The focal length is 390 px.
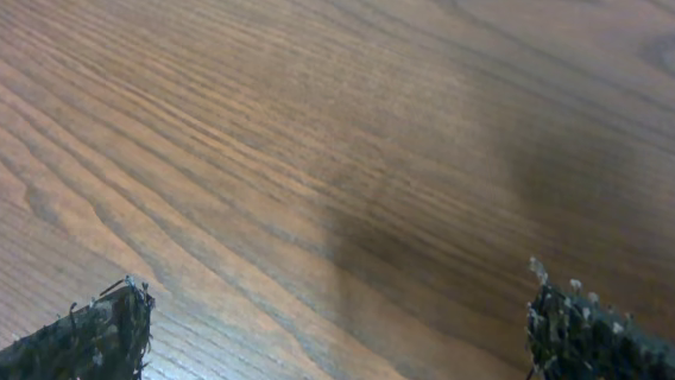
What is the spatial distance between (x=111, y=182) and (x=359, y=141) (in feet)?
0.472

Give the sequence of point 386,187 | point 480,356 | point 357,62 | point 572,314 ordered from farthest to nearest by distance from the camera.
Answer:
point 357,62, point 386,187, point 480,356, point 572,314

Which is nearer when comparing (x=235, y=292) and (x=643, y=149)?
(x=235, y=292)

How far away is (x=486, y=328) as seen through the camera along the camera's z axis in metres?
0.189

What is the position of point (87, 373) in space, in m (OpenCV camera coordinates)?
(-0.050, 0.037, 0.077)

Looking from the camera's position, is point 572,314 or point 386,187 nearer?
point 572,314

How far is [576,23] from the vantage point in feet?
0.816

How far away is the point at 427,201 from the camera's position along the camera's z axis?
0.211m

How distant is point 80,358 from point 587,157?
0.245 metres

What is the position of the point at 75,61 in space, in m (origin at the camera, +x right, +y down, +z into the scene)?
(-0.171, -0.084, 0.244)

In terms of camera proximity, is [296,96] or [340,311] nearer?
[340,311]

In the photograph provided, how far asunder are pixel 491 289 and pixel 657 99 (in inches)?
6.21

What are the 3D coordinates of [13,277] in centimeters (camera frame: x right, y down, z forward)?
(-17.1, 4.6, 19.9)

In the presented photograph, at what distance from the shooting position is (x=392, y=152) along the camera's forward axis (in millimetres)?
220

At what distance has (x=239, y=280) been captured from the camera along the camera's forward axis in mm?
198

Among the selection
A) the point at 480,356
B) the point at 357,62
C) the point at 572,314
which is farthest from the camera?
the point at 357,62

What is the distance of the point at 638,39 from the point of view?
24.4 cm

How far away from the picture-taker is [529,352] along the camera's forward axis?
0.186 meters

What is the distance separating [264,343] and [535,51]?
23.4cm

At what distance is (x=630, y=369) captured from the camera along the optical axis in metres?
0.064

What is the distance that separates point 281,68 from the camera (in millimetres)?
240

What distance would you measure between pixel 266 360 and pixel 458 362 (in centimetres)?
9.1

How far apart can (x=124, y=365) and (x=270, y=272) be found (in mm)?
112
